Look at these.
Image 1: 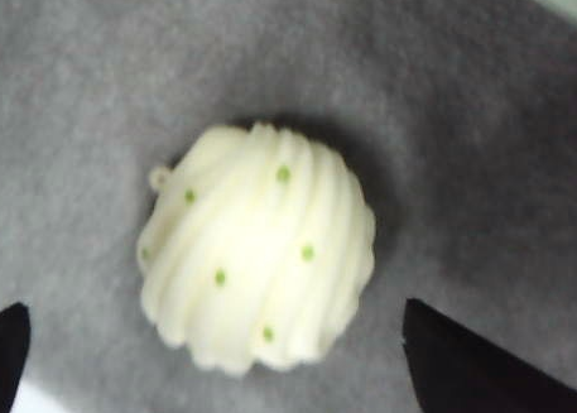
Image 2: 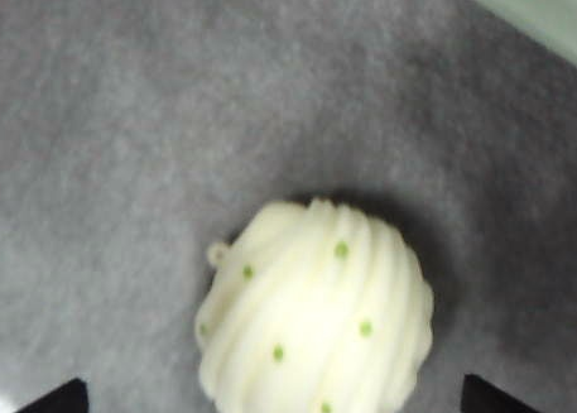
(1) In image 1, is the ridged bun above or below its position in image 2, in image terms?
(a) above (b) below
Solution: (a) above
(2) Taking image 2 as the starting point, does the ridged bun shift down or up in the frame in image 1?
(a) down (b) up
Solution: (b) up
